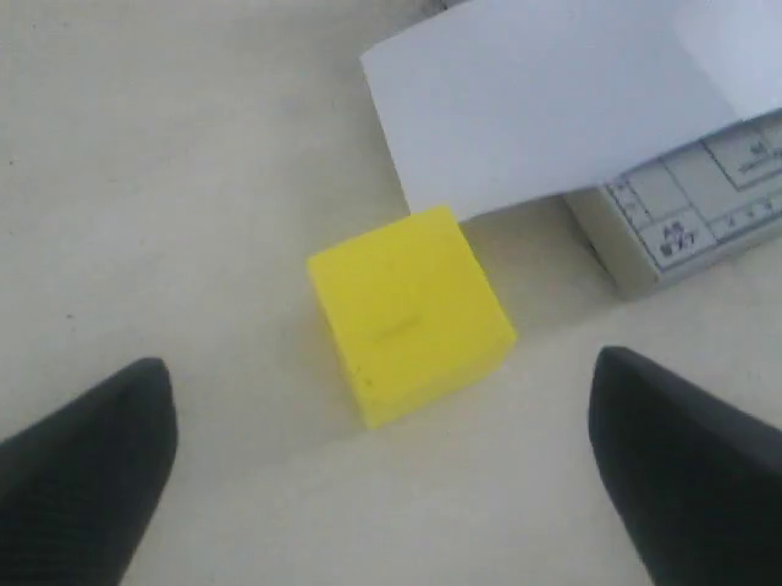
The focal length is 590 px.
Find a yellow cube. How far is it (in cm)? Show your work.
Location: (406, 315)
Endpoints: (334, 347), (485, 276)
Size in pixels = √((485 − 334)² + (347 − 276)²) = 167 px
True size ≈ 6.3 cm
Distance = focal length × true size / size in pixels = 590 × 6.3 / 167 = 22.3 cm
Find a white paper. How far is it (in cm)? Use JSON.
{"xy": [538, 110], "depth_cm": 28.1}
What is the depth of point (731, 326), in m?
0.283
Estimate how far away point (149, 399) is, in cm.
10.1
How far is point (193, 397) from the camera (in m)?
0.264
